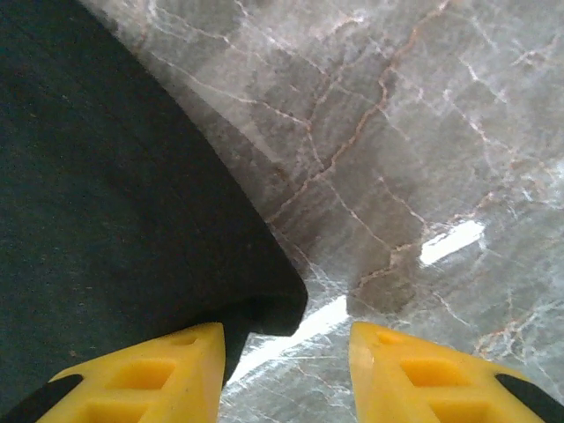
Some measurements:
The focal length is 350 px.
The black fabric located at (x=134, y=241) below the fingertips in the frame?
No.
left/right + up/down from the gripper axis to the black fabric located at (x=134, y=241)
You'd move 4.4 centimeters left and 2.0 centimeters up.
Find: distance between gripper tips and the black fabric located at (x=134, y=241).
My estimate: 5.1 centimeters.
